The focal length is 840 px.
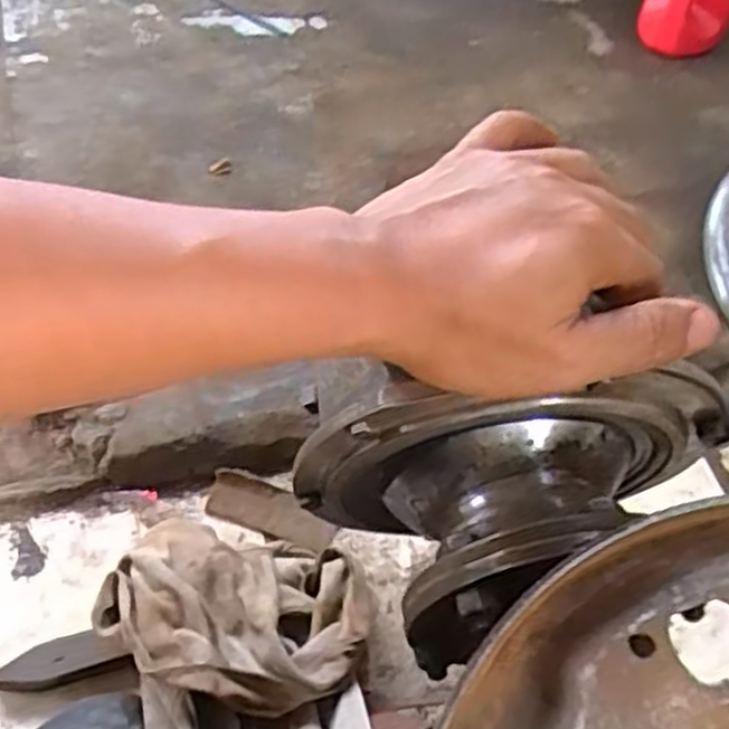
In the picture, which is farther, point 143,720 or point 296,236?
point 143,720

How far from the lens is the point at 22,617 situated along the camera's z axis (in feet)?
2.063

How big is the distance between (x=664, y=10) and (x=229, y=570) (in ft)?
2.637

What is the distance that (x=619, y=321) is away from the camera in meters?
0.279

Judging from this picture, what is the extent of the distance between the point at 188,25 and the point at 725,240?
684mm

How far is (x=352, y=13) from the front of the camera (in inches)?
41.49

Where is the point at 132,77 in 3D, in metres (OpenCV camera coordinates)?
(-0.280, -0.343, 0.995)

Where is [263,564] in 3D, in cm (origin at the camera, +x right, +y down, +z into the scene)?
(-7.6, 14.7, 60.9)

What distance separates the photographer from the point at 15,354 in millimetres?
226

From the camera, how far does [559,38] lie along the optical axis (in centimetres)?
105.1

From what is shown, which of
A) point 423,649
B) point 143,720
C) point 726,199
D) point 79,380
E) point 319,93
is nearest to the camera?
point 79,380

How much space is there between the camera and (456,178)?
11.88 inches

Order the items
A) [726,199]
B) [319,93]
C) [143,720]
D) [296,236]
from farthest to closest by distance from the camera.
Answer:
1. [319,93]
2. [726,199]
3. [143,720]
4. [296,236]

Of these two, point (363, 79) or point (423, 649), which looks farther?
point (363, 79)

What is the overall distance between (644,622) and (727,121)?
843mm

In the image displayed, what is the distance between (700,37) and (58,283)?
98.7 cm

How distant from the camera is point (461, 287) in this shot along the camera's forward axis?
27.5cm

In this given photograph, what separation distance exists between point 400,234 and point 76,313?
10.9 centimetres

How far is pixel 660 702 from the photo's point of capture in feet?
0.889

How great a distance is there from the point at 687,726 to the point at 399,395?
0.151 meters

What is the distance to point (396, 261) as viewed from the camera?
274 mm

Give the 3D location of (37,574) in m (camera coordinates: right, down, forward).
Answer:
(-0.264, 0.169, 0.654)
